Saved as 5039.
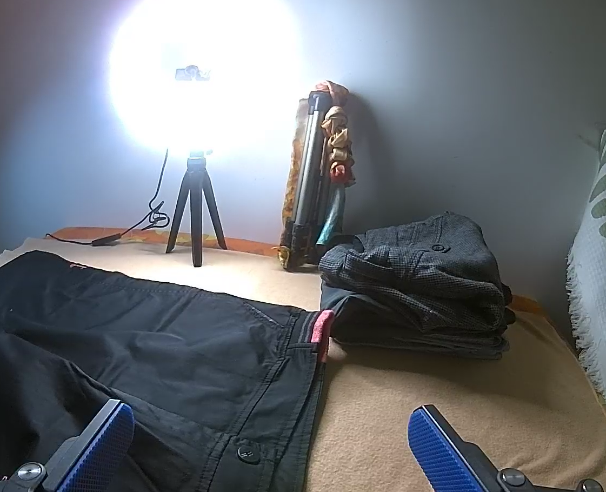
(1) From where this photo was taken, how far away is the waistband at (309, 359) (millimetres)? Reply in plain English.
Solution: It's roughly 309 mm from the lens.
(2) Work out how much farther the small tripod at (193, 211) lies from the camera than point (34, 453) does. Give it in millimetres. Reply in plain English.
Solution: Around 364 mm, I think.
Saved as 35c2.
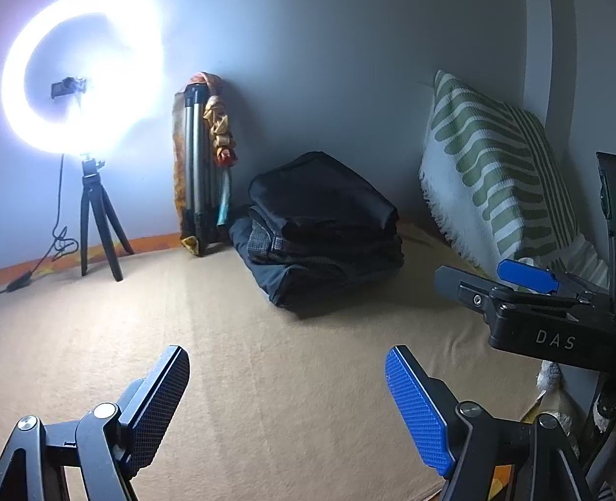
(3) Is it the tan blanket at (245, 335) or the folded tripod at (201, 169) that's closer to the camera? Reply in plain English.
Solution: That would be the tan blanket.
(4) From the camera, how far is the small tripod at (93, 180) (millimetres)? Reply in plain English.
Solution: It's roughly 359 mm from the lens.
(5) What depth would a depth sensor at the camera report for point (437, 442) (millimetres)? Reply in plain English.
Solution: I'd say 63 mm.
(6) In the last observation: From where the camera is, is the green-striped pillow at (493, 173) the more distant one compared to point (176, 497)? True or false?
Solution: true
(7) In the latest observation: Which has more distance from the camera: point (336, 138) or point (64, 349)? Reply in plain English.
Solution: I'd go with point (336, 138).
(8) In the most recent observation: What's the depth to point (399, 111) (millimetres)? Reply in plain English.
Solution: About 644 mm from the camera.
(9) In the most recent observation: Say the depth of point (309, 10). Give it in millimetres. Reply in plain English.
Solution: The camera is 448 mm from point (309, 10).
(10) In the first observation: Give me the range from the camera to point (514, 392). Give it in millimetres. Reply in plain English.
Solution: Its depth is about 323 mm.
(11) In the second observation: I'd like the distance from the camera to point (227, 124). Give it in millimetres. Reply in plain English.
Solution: 451 mm or so.
